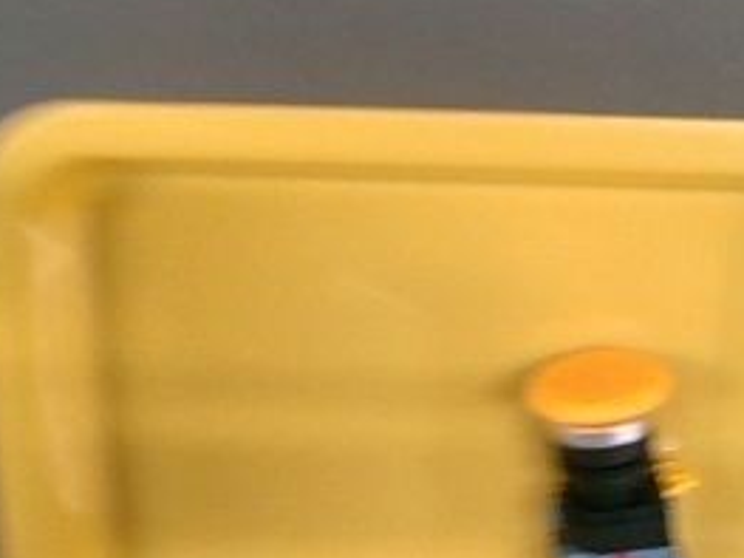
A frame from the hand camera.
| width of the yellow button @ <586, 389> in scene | 41 mm |
